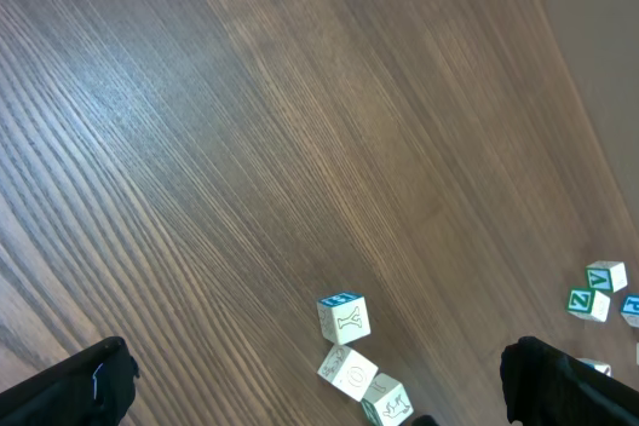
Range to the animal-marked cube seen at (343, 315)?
Measured from the camera, the animal-marked cube seen at (343, 315) is 29.9 cm away.
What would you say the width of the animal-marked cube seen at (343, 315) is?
A grasp on the animal-marked cube seen at (343, 315) requires a jaw opening of about 3.9 cm.
